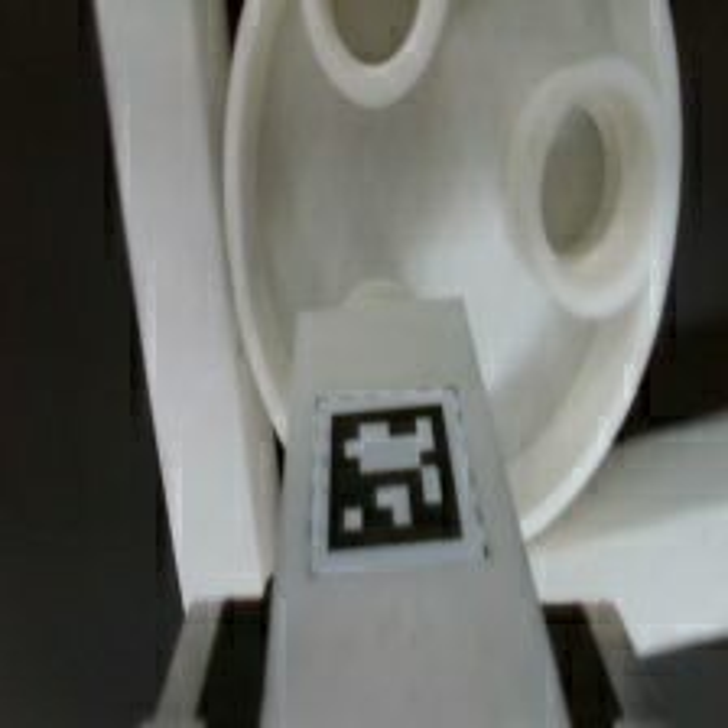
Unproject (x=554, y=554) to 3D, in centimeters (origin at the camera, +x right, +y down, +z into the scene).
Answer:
(4.5, 2.7, 12.4)

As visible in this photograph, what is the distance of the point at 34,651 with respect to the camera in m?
0.161

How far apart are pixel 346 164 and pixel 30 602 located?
12.4cm

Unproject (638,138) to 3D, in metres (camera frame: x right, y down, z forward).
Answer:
(0.061, -0.028, 0.116)

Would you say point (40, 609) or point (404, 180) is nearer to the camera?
point (404, 180)

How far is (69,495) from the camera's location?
154 millimetres

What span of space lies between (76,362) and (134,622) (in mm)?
48

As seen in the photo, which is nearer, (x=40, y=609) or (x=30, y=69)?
(x=30, y=69)

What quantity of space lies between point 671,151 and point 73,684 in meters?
0.187

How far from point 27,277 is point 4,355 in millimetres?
15

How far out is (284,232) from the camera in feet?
0.438

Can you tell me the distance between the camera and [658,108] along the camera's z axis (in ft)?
0.360

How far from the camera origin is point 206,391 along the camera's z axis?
0.390ft

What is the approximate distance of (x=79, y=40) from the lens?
0.446 feet

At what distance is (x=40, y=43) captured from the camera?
13.6cm

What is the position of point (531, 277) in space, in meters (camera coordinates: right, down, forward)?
(0.043, -0.012, 0.136)

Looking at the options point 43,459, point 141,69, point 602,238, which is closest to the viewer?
point 141,69

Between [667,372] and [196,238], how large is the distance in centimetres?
13.0

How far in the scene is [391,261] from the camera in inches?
5.36

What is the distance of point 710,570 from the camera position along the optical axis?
0.124 meters

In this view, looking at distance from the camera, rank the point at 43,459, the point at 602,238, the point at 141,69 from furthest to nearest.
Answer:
the point at 43,459 > the point at 602,238 > the point at 141,69

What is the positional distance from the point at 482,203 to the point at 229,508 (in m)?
0.077
